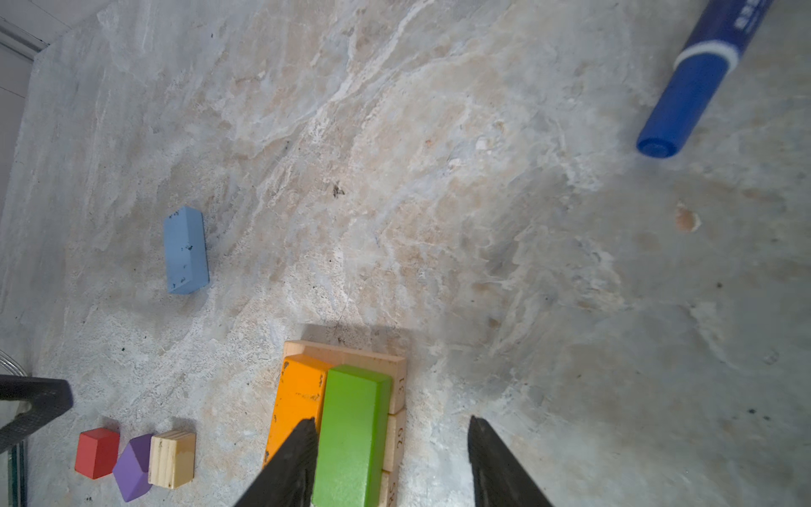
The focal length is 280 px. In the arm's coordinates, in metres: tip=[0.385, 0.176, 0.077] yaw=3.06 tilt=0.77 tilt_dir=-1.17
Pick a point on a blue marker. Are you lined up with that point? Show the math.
Blue marker: at (725, 28)
Going straight down, the gripper lands at: (434, 397)
Offset right in the picture ≈ 0.121 m
Offset up in the picture ≈ 0.134 m
Picture right, in the arm's axes = (cos(yaw), sin(yaw)) = (cos(3.06), sin(3.06)) = (-0.997, 0.082)
Picture up, in the arm's axes = (-sin(yaw), cos(yaw)) = (-0.082, -0.997)
Move = offset right * picture right + offset up * picture up = 0.121 * (-0.997, 0.082) + 0.134 * (-0.082, -0.997) = (-0.132, -0.124) m
New position = tip + move = (0.385, 0.176) + (-0.132, -0.124) = (0.253, 0.052) m
Distance to move = sqrt((-0.132)^2 + (-0.124)^2) = 0.181 m
Lined up (within 0.02 m)? 0.181 >= 0.02, so no
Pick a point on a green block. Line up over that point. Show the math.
Green block: at (359, 389)
Going straight down, the gripper lands at: (434, 397)
Offset right in the picture ≈ -0.029 m
Offset up in the picture ≈ 0.007 m
Picture right, in the arm's axes = (cos(yaw), sin(yaw)) = (cos(3.06), sin(3.06)) = (-0.997, 0.082)
Picture up, in the arm's axes = (-sin(yaw), cos(yaw)) = (-0.082, -0.997)
Move = offset right * picture right + offset up * picture up = -0.029 * (-0.997, 0.082) + 0.007 * (-0.082, -0.997) = (0.028, -0.009) m
New position = tip + move = (0.385, 0.176) + (0.028, -0.009) = (0.413, 0.167) m
Distance to move = sqrt(0.028^2 + (-0.009)^2) = 0.029 m
Lined up before the move (within 0.02 m)? 0.029 >= 0.02, so no
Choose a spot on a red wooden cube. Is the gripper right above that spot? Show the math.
Red wooden cube: at (97, 453)
Going straight down, the gripper lands at: (434, 397)
Offset right in the picture ≈ -0.286 m
Offset up in the picture ≈ -0.059 m
Picture right, in the arm's axes = (cos(yaw), sin(yaw)) = (cos(3.06), sin(3.06)) = (-0.997, 0.082)
Picture up, in the arm's axes = (-sin(yaw), cos(yaw)) = (-0.082, -0.997)
Move = offset right * picture right + offset up * picture up = -0.286 * (-0.997, 0.082) + (-0.059) * (-0.082, -0.997) = (0.290, 0.035) m
New position = tip + move = (0.385, 0.176) + (0.290, 0.035) = (0.675, 0.211) m
Distance to move = sqrt(0.290^2 + 0.035^2) = 0.292 m
Lined up (within 0.02 m)? 0.292 >= 0.02, so no
